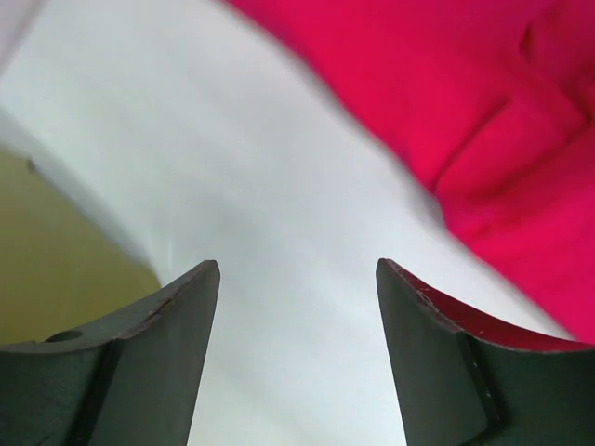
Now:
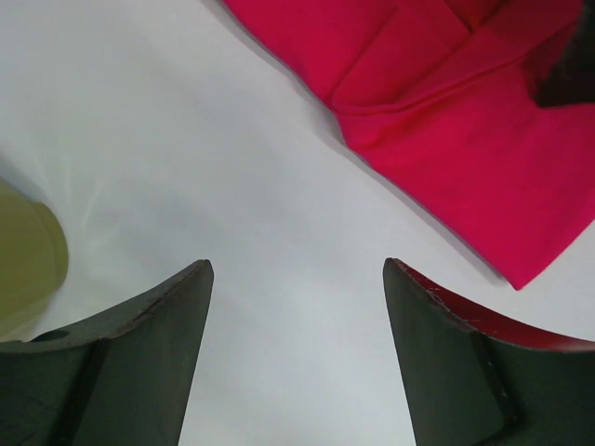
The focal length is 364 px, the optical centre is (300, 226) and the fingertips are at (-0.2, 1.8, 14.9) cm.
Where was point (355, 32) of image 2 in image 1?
[461, 121]
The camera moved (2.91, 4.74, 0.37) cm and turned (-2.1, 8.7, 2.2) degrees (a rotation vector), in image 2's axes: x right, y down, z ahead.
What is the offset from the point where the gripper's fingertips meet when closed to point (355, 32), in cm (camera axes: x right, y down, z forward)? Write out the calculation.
In image 1: (461, 121)
Lens distortion: small
With the camera's turn undone = (461, 121) rotated by (2.1, -8.7, -2.2) degrees = (396, 107)
Parallax in y = 107 − 32 = 75 px
Pixels from centre = 107 − 226 = -119 px
Depth = (focal length × move down − pixels from centre × move ahead) / parallax = (364 × 4.74 − (-119) × 0.37) / 75 = (1725.36 − (-44.03)) / 75 = 1769.39 / 75 = 23.6 cm
Right of the camera = (x − centre x) × depth / focal length = (355 − 300) × 23.6 / 364 = 3.6 cm
Down from the camera = (y − centre y) × depth / focal length = (32 − 226) × 23.6 / 364 = -12.6 cm
Offset = (right, down, depth) − fingertips = (3.6, -12.6, 23.6) − (-0.2, 1.8, 14.9) = (3.8, -14.4, 8.7) cm
Would the fingertips close on that exact spot? no
